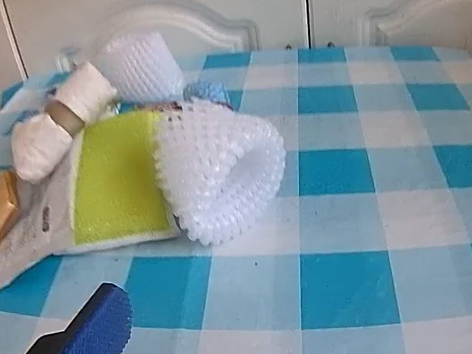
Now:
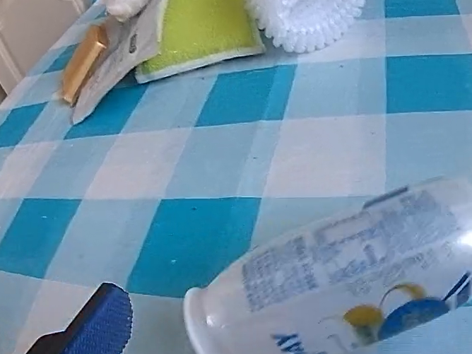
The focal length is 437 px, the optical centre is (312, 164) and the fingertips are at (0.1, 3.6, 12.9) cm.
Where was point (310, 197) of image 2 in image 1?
out of view
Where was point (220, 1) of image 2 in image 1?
[132, 172]
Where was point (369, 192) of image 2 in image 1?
out of view
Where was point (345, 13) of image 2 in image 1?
[260, 200]
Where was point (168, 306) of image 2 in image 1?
out of view
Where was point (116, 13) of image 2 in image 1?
[26, 178]
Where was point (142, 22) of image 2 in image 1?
[53, 191]
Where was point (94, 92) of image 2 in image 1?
[9, 263]
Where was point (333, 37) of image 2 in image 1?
[247, 225]
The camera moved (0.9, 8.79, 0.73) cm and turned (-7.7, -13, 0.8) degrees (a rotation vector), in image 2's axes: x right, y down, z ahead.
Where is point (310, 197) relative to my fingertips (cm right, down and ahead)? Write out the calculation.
Match in image 1: out of view, so can't triangulate
Estimated depth ~ 20.0 cm
Right of the camera = (x - centre x) * depth / focal length = (310 - 312) * 20.0 / 437 = -0.1 cm
Down from the camera = (y - centre y) * depth / focal length = (197 - 164) * 20.0 / 437 = 1.5 cm
Offset = (right, down, depth) - fingertips = (-0.1, 1.5, 20.0) - (0.1, 3.6, 12.9) = (-0.2, -2.1, 7.1) cm
Would closing now pinch that exact spot? no
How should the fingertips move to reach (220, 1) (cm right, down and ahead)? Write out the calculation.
Match in image 1: (132, 172)
Lens distortion: too large to triangulate
Estimated depth ~ 31.2 cm
Right of the camera ~ -7.1 cm
Down from the camera ~ -12.5 cm
Offset = (right, down, depth) - fingertips = (-7.1, -12.5, 31.2) - (0.1, 3.6, 12.9) = (-7.2, -16.1, 18.3) cm
Would closing now pinch that exact spot? no
